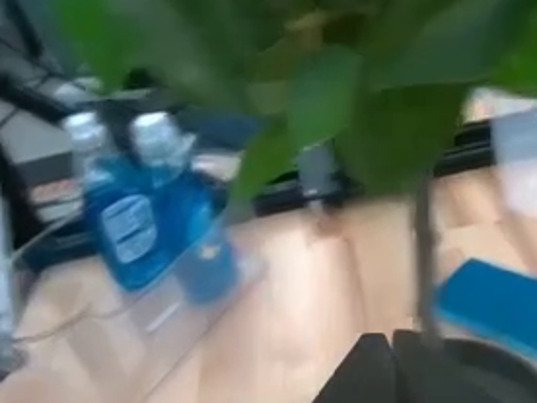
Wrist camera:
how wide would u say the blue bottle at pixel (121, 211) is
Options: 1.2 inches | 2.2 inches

2.2 inches

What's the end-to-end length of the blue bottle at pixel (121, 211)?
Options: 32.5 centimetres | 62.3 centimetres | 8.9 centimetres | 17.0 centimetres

17.0 centimetres

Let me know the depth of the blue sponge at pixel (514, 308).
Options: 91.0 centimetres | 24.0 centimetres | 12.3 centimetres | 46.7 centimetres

46.7 centimetres

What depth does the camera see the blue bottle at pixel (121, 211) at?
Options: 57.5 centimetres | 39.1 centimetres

57.5 centimetres

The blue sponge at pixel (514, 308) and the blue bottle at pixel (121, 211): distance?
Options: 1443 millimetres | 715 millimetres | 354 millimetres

354 millimetres

